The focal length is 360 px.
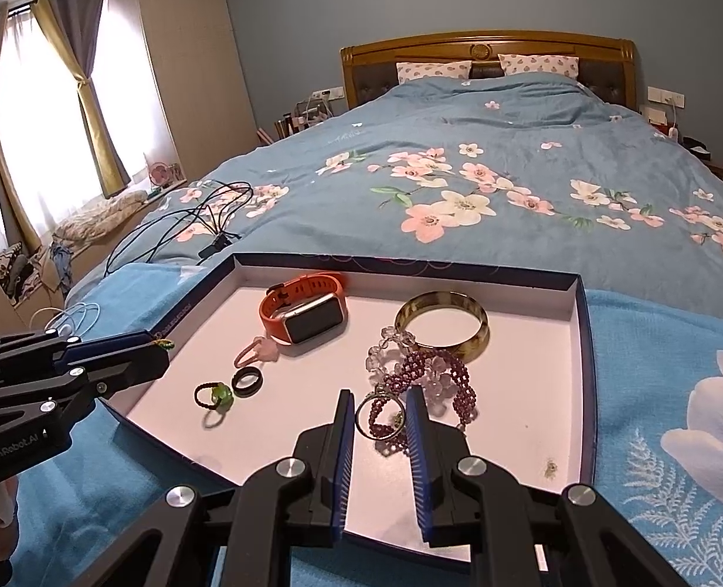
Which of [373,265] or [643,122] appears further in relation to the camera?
[643,122]

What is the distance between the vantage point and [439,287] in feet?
0.843

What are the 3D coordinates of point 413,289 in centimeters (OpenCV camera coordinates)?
(3.9, -0.3, 26.5)

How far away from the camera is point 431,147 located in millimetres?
778

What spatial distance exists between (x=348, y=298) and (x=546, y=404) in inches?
6.63

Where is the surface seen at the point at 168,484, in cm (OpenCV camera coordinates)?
(-11.9, 11.3, 17.3)

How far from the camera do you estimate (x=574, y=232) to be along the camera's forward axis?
0.442 m

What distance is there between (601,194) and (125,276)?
34.04 inches

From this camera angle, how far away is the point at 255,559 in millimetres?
47

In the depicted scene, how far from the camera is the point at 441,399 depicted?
0.192 m

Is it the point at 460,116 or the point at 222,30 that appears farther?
the point at 222,30

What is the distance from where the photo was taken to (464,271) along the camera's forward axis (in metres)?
0.246

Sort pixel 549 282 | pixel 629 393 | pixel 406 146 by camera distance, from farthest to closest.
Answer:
pixel 406 146
pixel 549 282
pixel 629 393

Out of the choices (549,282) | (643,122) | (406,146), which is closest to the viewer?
(549,282)

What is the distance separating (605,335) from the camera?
19.5 centimetres

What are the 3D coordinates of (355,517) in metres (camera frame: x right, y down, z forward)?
(-0.004, 0.105, 0.146)

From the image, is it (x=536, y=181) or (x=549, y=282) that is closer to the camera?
(x=549, y=282)

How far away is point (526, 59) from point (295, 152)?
1341mm

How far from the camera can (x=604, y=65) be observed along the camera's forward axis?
132.1 cm

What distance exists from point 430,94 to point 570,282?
1741 mm

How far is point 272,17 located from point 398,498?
2966 millimetres

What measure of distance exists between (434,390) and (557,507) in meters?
0.131

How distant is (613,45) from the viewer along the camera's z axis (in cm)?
124.8
